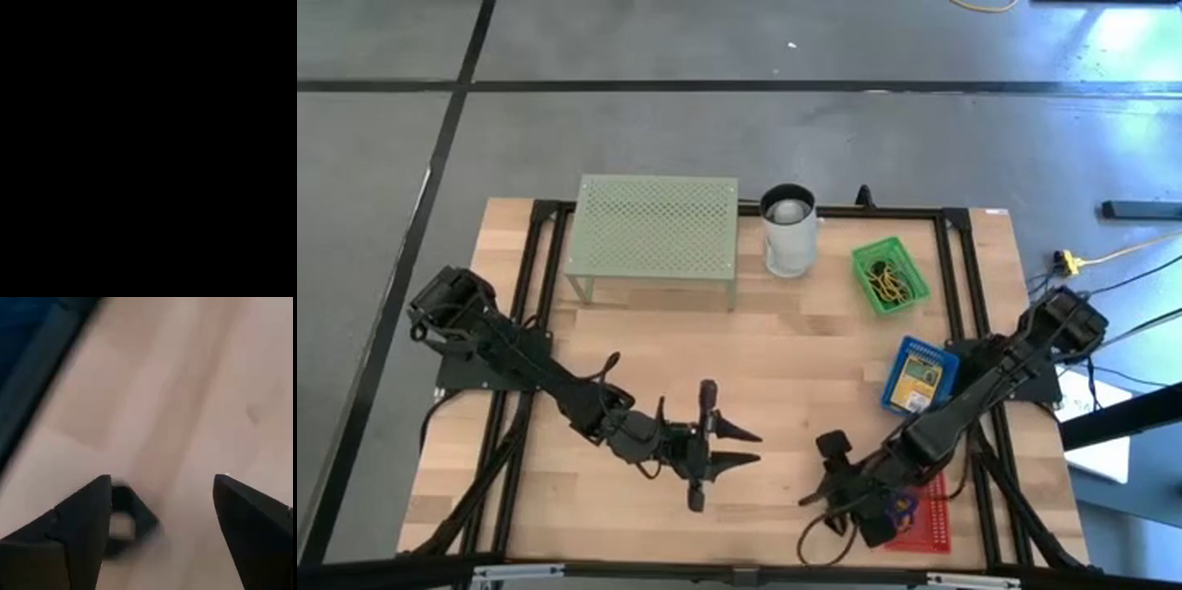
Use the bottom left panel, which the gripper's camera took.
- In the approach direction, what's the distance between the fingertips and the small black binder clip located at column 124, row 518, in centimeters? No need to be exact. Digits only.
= 2
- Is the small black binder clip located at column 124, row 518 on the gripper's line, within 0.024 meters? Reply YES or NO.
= NO
